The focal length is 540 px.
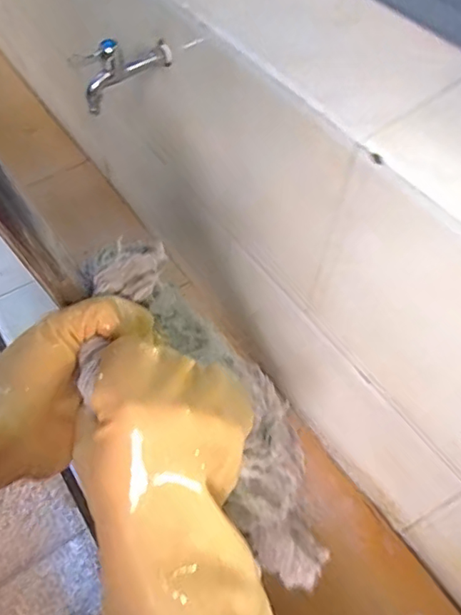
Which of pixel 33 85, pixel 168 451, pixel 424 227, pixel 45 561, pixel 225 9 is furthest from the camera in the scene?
pixel 33 85

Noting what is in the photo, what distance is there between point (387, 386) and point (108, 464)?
1.600 feet

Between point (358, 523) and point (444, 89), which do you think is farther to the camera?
point (358, 523)

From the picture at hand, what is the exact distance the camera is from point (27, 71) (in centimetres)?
141.3

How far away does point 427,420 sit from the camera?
2.115 feet

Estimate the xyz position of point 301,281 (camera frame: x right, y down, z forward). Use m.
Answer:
(0.095, -0.037, 0.744)

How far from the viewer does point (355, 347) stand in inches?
27.53

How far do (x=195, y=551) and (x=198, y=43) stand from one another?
24.61 inches

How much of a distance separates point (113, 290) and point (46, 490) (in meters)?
1.221

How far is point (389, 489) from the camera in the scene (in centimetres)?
85.6

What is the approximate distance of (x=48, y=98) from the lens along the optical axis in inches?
55.37

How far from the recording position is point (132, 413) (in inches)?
9.89

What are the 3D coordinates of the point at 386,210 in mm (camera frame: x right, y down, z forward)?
(148, -94, 527)

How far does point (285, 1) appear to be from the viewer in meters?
0.643

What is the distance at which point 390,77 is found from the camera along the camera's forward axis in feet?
1.823

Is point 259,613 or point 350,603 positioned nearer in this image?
point 259,613

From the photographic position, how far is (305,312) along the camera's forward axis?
753 mm

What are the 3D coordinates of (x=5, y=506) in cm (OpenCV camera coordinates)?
(-56.4, 49.5, 134.8)

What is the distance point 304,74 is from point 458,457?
0.448 metres

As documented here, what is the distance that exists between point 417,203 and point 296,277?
28.5 cm

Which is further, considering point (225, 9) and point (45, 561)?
point (45, 561)

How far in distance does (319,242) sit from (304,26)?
0.252 m

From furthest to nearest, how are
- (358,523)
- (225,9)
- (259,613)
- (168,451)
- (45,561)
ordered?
(45,561) → (358,523) → (225,9) → (259,613) → (168,451)
